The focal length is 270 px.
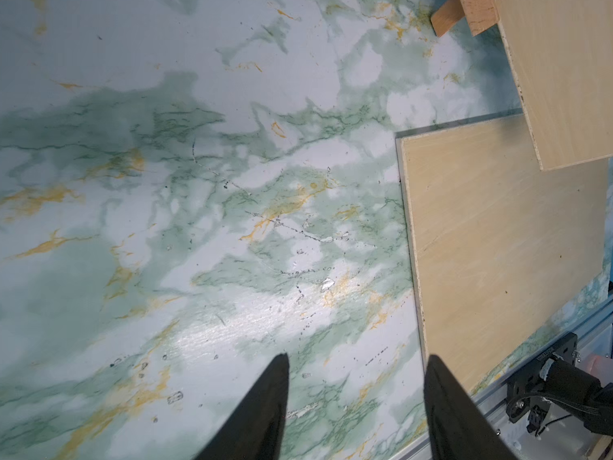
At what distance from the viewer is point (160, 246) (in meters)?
0.183

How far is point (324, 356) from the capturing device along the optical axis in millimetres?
240

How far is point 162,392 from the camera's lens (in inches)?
7.83

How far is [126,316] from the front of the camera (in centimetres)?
18.4

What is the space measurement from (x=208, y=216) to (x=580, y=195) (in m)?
0.530

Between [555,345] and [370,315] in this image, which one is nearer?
[370,315]

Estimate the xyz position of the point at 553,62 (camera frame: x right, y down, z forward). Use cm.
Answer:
(19.2, -12.2, 17.6)

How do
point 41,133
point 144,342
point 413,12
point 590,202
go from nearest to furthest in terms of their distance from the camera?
1. point 41,133
2. point 144,342
3. point 413,12
4. point 590,202

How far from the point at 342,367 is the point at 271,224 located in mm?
141

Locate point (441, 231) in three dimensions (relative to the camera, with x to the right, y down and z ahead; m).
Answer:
(0.142, 0.001, 0.263)

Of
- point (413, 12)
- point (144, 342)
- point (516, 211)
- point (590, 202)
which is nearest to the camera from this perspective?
point (144, 342)

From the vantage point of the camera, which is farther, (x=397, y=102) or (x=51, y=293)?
(x=397, y=102)

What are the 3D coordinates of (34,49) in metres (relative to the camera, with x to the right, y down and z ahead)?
(-0.128, -0.081, 0.150)

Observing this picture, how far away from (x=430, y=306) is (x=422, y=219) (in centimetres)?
9.1

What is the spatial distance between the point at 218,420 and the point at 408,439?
8.46 inches

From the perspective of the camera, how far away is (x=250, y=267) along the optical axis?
0.669 feet

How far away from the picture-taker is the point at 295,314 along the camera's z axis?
22.3 cm

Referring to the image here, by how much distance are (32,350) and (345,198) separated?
0.199 metres

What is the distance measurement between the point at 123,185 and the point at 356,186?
6.04 inches

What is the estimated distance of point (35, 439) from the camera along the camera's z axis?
0.180 metres

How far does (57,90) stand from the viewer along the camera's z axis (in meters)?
0.156

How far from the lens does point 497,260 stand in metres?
0.308

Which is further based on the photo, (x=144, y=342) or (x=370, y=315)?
(x=370, y=315)
